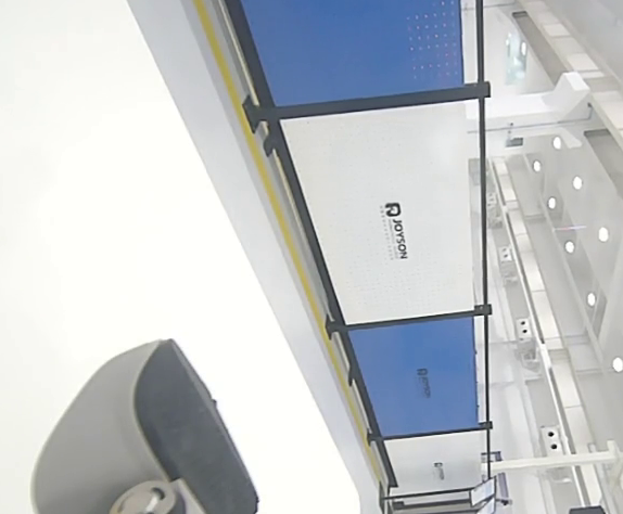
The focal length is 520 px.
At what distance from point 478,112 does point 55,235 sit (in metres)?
2.050

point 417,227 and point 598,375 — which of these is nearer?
point 417,227

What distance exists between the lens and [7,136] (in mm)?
305

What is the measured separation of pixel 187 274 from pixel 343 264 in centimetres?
212.6

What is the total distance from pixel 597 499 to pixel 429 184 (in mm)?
3983

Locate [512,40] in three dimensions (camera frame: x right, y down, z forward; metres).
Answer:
(2.657, -2.876, 6.619)

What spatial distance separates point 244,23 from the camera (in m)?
2.133

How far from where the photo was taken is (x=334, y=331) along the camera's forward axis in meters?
2.868

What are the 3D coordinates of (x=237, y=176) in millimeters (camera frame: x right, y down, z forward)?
(-271, -304, 2145)

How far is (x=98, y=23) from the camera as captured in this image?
40.1 centimetres

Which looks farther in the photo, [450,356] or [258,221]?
[450,356]

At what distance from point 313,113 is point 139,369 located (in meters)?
2.175

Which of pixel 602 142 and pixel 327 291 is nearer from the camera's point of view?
pixel 327 291

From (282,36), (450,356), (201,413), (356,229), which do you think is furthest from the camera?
(450,356)

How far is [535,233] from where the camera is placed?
6006 mm

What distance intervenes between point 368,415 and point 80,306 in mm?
3213

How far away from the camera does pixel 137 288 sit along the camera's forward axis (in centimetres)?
38.8

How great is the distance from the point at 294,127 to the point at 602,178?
4333 mm

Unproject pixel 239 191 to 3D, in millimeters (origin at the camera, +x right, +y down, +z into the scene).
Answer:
(-263, -244, 2127)

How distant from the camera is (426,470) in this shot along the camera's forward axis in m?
3.710

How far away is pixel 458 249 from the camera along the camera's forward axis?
240.5 cm

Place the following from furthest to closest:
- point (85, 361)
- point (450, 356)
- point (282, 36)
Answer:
point (450, 356) > point (282, 36) > point (85, 361)

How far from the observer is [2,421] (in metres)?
0.265
